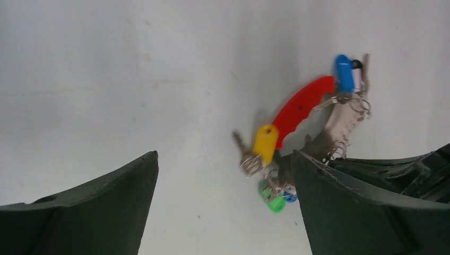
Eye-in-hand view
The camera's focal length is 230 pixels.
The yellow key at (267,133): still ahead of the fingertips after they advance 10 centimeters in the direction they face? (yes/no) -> no
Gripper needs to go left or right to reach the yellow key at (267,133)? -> right
